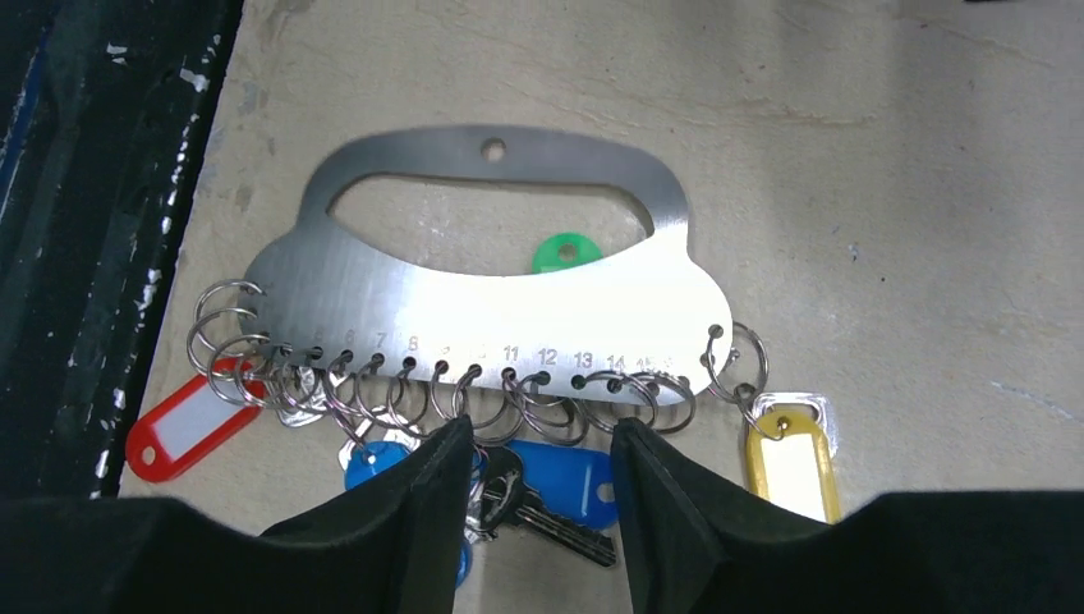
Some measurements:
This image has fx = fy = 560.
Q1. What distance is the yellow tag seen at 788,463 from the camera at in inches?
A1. About 6.1 in.

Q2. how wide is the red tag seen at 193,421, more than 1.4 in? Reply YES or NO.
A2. NO.

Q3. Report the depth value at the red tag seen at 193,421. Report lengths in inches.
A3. About 6.8 in.

